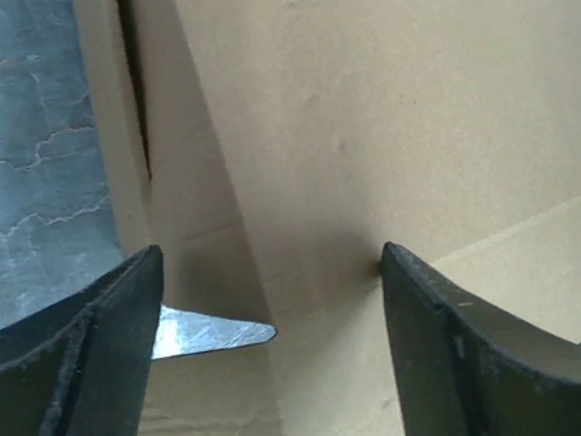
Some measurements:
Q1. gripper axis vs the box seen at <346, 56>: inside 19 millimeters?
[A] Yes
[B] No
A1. B

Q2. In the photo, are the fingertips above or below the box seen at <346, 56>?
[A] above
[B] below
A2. B

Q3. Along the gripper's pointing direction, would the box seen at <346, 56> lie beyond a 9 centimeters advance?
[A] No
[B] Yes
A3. A

